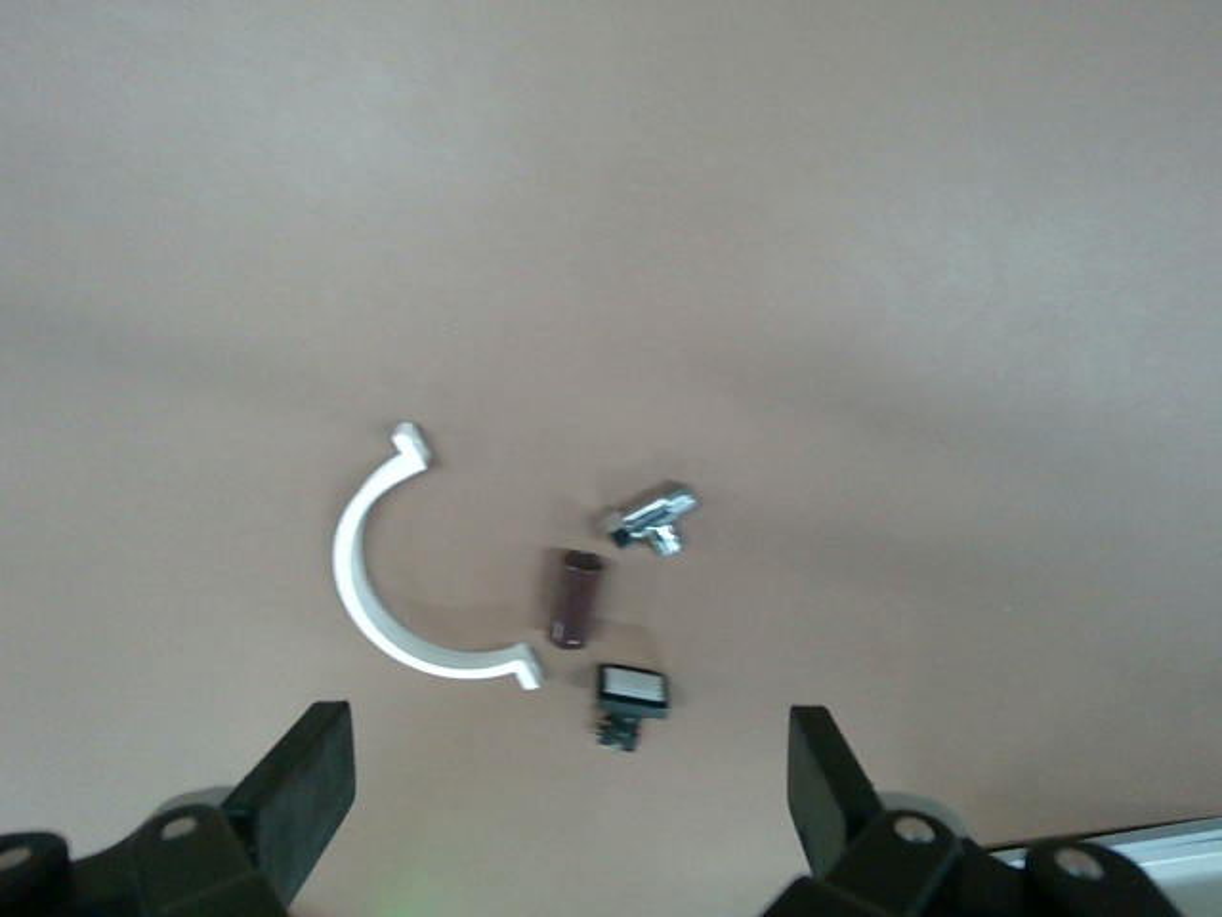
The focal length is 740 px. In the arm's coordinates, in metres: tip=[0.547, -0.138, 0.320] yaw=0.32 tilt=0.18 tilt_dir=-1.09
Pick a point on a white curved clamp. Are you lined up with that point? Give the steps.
White curved clamp: at (388, 635)
Spot straight below the gripper: (585, 429)
Error right in the image ≈ -0.138 m
Error up in the image ≈ -0.136 m
Image right, in the arm's axes = (cos(yaw), sin(yaw)) = (cos(0.32), sin(0.32)) = (0.949, 0.315)
Image up, in the arm's axes = (-sin(yaw), cos(yaw)) = (-0.315, 0.949)
Move = error right * image right + error up * image up = -0.138 * (0.949, 0.315) + (-0.136) * (-0.315, 0.949) = (-0.088, -0.173) m
Target = tip + move = (0.547, -0.138) + (-0.088, -0.173) = (0.459, -0.311) m
Length of the move = sqrt((-0.088)^2 + (-0.173)^2) = 0.194 m
Lined up (within 0.02 m)? 0.194 >= 0.02, so no
